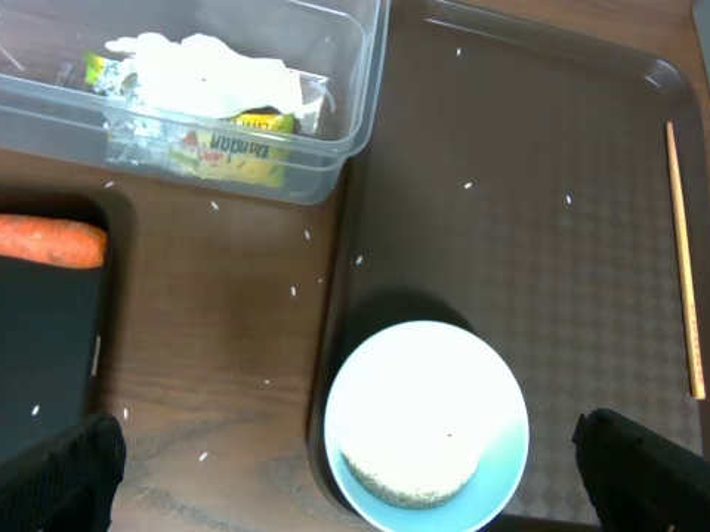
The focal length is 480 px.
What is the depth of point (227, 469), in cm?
29.1
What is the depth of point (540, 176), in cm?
38.7
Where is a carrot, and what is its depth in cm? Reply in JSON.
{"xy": [61, 243], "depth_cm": 28.1}
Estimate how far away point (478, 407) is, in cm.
29.9
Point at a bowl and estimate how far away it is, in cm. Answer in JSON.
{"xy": [426, 379], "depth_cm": 30.6}
